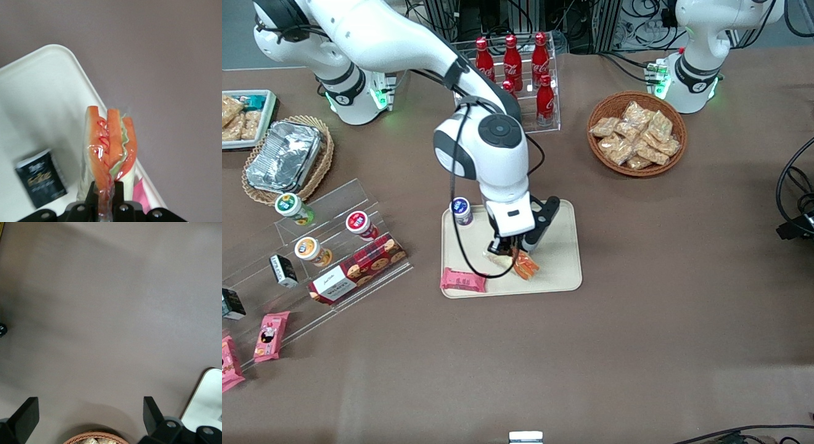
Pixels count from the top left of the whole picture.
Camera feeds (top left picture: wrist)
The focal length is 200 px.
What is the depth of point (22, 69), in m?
0.310
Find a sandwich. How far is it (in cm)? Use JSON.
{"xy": [109, 145], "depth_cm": 16.1}
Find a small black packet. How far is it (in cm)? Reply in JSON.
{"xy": [42, 178], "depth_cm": 29.2}
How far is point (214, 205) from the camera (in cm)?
40.0
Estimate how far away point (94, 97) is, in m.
0.337
